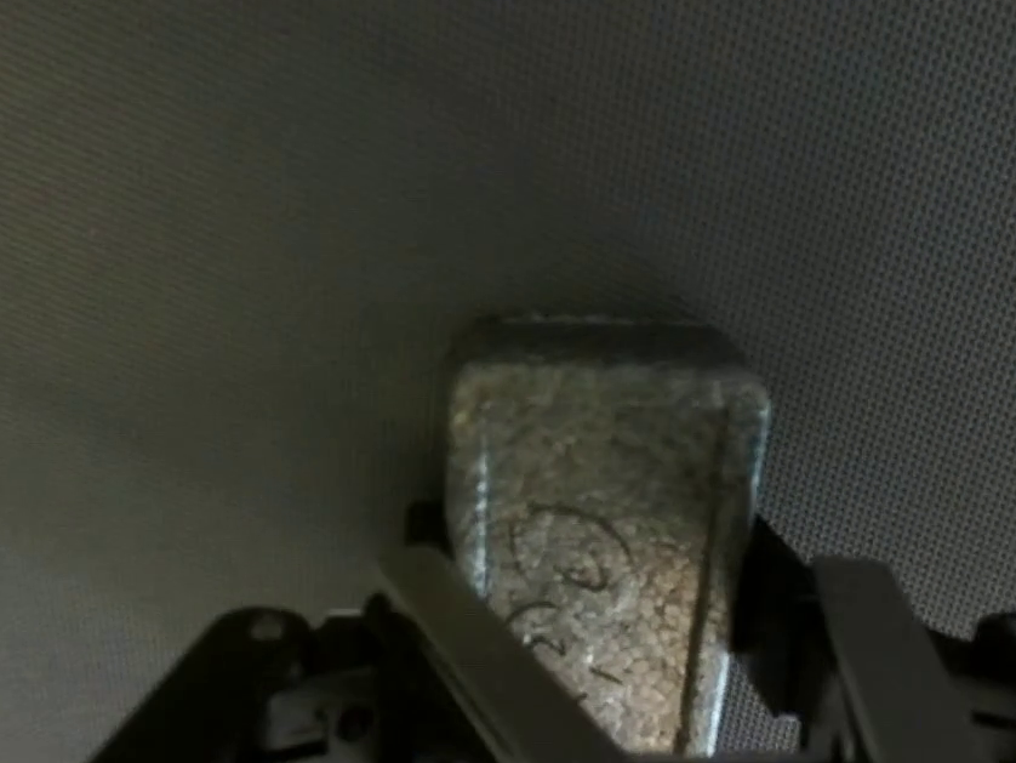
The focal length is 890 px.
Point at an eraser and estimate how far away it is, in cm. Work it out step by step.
Pixel: (604, 451)
Opposite edges: (445, 499), (745, 550)
Size in the image = √((745 − 445)² + (550 − 499)²) = 304 px
Actual size ≈ 4.8 cm
Distance = focal length × actual size / size in the image = 890 × 4.8 / 304 = 14.1 cm
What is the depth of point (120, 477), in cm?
17.9
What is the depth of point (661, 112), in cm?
14.0
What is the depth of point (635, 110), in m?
0.141
